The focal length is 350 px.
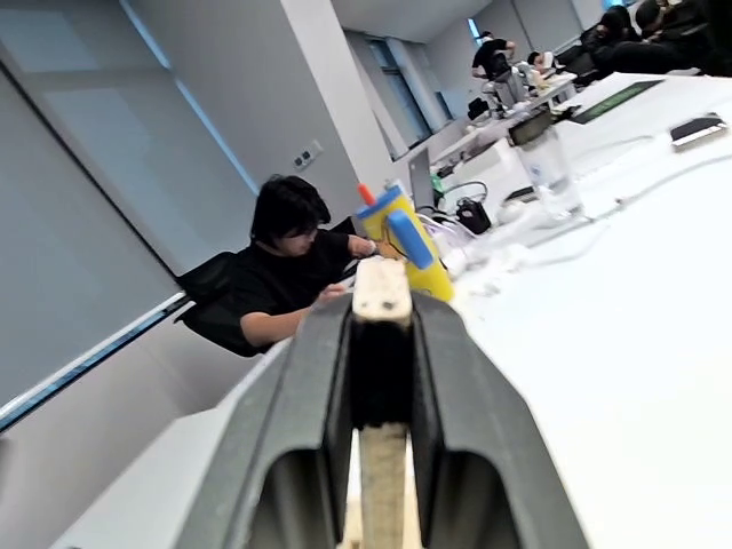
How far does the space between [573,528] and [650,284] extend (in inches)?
15.87

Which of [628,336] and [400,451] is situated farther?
[628,336]

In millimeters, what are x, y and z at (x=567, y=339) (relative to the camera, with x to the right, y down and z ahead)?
(200, 46, 352)

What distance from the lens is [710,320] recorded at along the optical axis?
0.278 meters

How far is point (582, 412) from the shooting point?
0.902 ft

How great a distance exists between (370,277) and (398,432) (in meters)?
0.039

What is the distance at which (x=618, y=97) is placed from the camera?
1.159 meters

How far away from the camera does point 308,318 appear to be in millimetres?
79

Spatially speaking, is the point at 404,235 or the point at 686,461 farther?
the point at 404,235

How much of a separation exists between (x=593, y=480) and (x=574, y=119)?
141.0 centimetres

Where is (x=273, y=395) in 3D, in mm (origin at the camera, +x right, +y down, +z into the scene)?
(-17, 18, 61)

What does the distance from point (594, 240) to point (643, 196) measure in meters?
0.119

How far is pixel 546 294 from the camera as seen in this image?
44.1cm

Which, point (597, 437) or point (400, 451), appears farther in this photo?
point (597, 437)

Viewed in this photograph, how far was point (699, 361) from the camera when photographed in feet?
0.835

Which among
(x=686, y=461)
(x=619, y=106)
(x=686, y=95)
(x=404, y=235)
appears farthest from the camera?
(x=619, y=106)

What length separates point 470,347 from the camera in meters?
0.069

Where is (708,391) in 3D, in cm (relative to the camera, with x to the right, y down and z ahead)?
(23.1, 6.7, 23.4)

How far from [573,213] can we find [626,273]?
22.3 cm

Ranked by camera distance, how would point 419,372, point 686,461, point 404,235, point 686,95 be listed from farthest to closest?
point 686,95
point 404,235
point 686,461
point 419,372

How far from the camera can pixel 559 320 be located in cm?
38.3

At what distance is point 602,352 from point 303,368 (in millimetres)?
335

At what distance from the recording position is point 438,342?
7.0 cm
